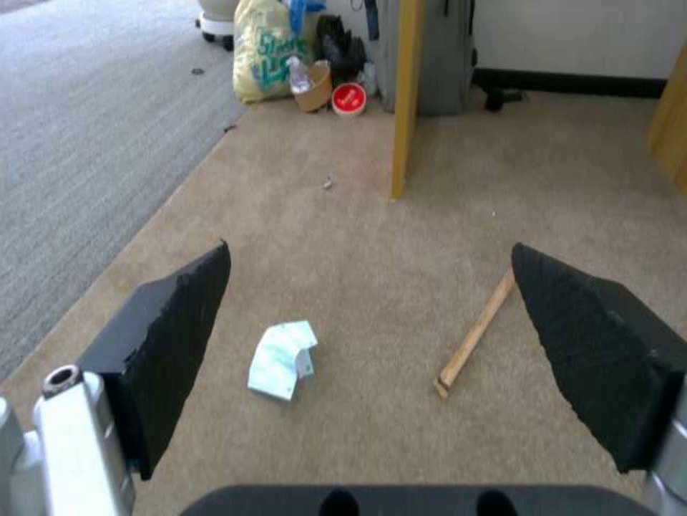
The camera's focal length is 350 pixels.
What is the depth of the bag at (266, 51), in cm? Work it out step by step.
True size ≈ 26.4 cm
Opposite edges: (235, 51), (310, 51)
Apparent size = 310 - 235 = 75 px
Distance = focal length * true size / apparent size = 350 * 26.4 / 75 = 123.2 cm
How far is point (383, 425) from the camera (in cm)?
50.0
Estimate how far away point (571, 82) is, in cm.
119.0
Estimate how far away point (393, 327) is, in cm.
60.8
